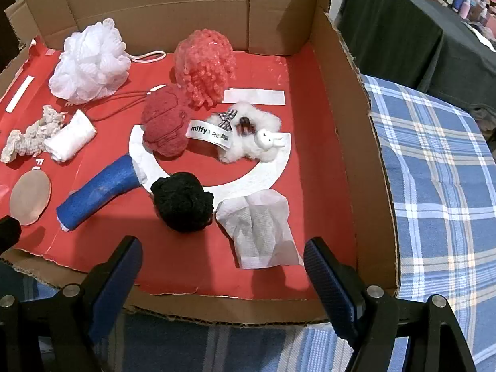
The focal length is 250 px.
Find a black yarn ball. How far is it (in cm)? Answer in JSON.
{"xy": [182, 203], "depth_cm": 14.5}
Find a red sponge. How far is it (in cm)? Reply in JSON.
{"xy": [166, 112], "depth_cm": 17.7}
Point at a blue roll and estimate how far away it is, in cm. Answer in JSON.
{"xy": [117, 177], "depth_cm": 16.7}
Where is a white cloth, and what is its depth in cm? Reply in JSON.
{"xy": [255, 219], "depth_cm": 14.8}
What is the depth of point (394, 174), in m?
0.178
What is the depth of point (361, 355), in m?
0.043
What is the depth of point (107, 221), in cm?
16.8
